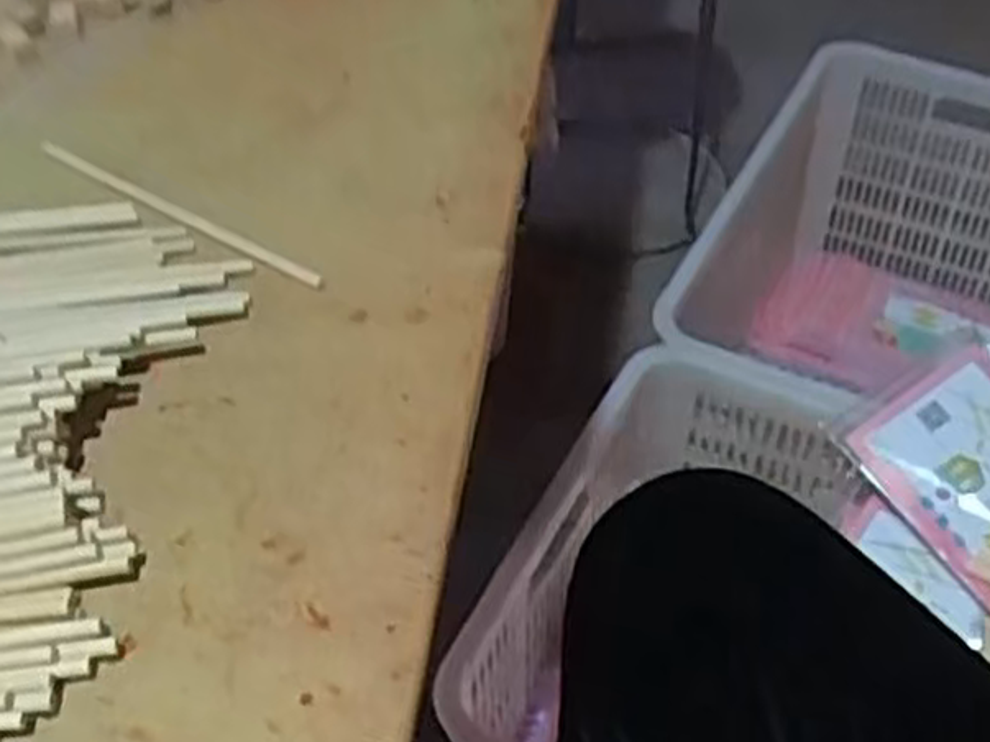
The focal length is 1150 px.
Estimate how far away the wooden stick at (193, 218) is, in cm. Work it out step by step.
Opposite edges: (40, 144), (322, 285)
Physical size ≈ 11.9 cm
Size in pixels = sqrt((322 - 40)^2 + (285 - 144)^2) = 315 px
Distance = focal length * physical size / size in pixels = 1150 * 11.9 / 315 = 43.4 cm
